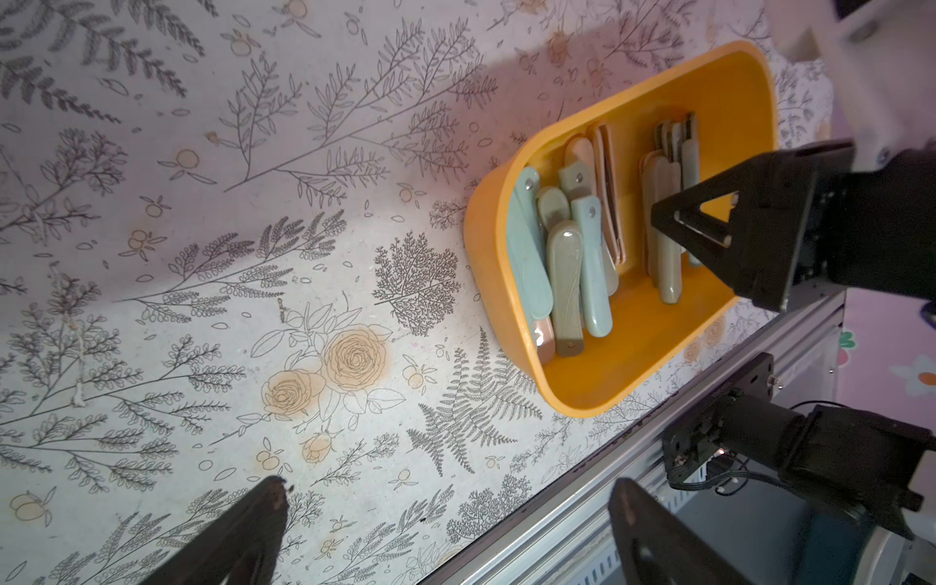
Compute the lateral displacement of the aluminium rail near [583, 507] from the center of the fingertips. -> 12.6 cm right
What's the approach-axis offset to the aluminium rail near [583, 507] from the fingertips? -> 14.0 cm
